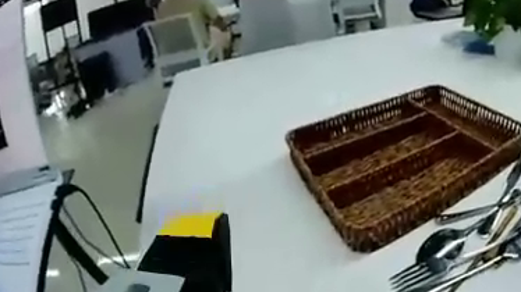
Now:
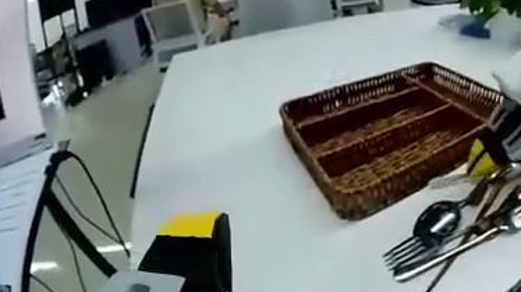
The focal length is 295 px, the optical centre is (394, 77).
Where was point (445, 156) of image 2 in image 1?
[455, 186]
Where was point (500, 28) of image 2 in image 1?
[505, 45]
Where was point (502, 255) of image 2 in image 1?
[508, 281]
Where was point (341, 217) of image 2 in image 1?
[352, 250]
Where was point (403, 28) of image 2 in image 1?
[407, 47]
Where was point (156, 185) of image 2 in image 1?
[164, 213]
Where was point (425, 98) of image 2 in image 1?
[433, 123]
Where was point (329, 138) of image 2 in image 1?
[337, 167]
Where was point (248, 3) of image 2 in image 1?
[251, 19]
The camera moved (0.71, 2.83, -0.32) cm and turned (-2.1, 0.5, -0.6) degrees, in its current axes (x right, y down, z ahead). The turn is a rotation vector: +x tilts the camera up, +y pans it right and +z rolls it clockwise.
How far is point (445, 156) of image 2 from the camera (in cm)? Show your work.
Match in image 1: (455, 186)
Lens distortion: too large to triangulate
Estimated depth: about 38.4 cm
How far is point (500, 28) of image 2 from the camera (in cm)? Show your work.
Match in image 1: (505, 45)
Lens distortion: too large to triangulate
Estimated depth: about 95.4 cm
